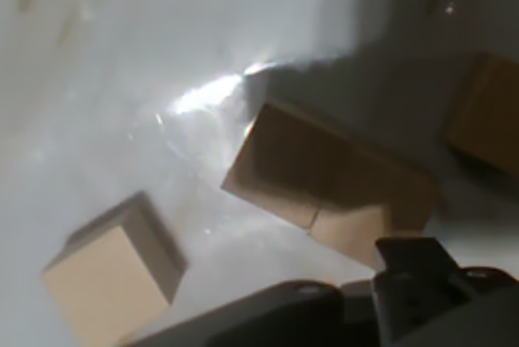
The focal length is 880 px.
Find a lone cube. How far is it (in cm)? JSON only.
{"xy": [116, 269], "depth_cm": 26.9}
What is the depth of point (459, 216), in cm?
29.0
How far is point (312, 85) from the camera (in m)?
0.290
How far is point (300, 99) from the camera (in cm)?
29.1
